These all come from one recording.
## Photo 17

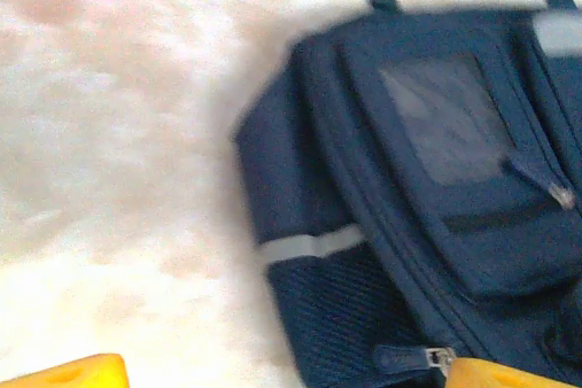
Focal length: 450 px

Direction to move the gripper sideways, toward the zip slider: right.
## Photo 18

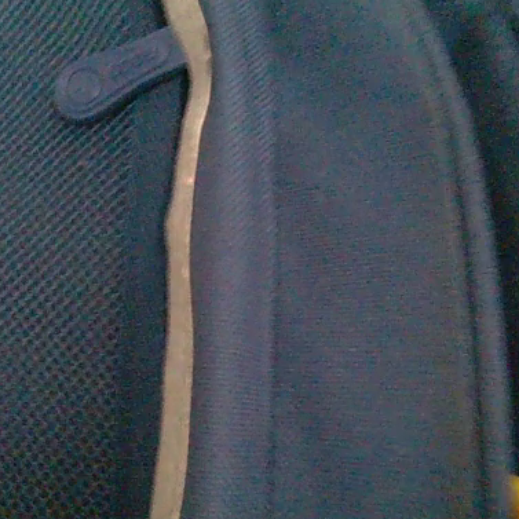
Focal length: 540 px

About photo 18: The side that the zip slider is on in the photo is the left.
